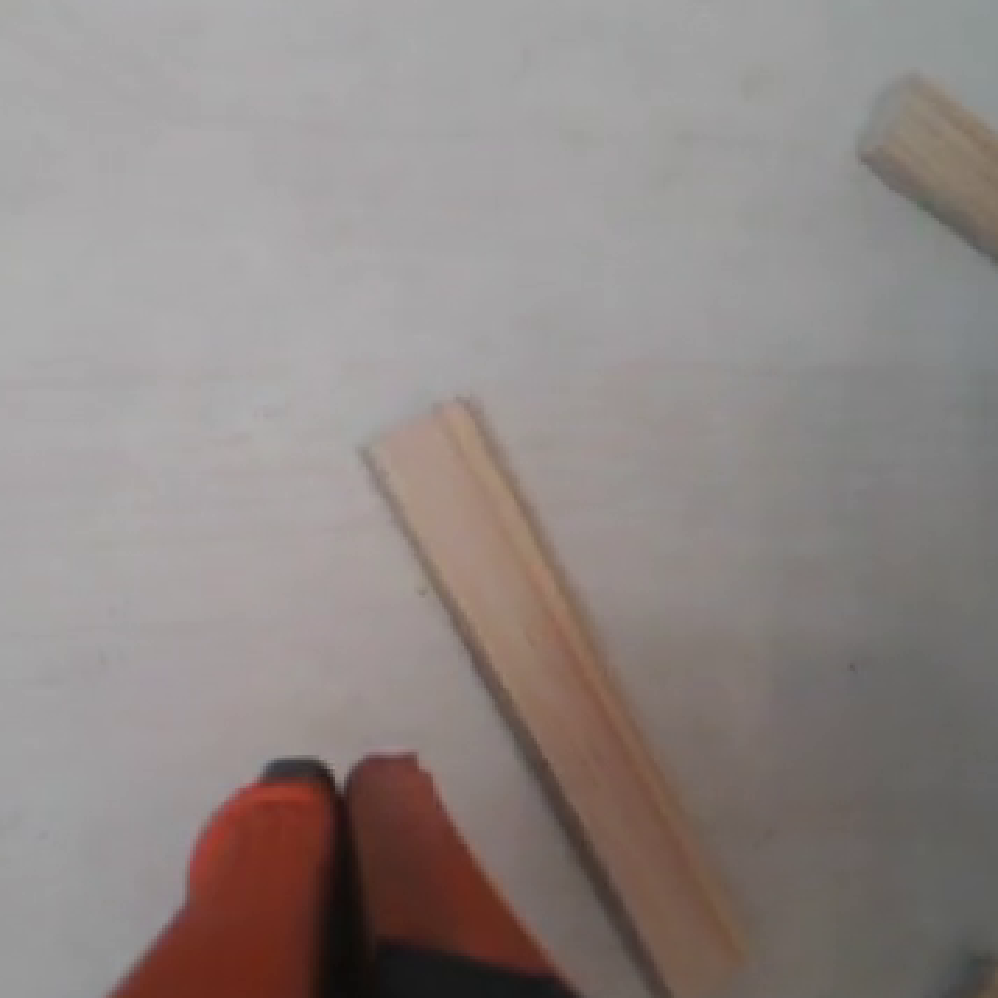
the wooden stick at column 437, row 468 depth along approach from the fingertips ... 111 millimeters
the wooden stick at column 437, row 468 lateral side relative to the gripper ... Right
